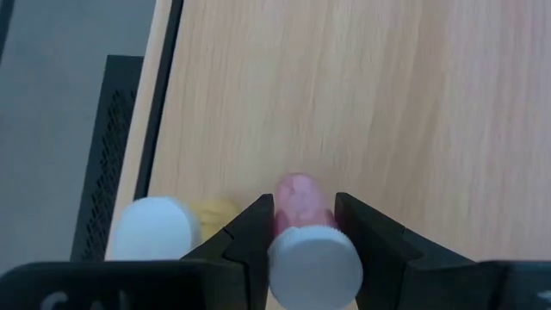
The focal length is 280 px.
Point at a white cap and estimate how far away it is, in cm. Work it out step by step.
Pixel: (316, 270)
Opposite edges: (269, 267), (362, 267)
Size in pixels = 362 − 269 = 93 px
Physical size ≈ 2.6 cm
Depth = focal length × physical size / size in pixels = 280 × 2.6 / 93 = 7.8 cm
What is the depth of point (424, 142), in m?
0.14
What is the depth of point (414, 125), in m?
0.14
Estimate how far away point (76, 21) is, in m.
1.23
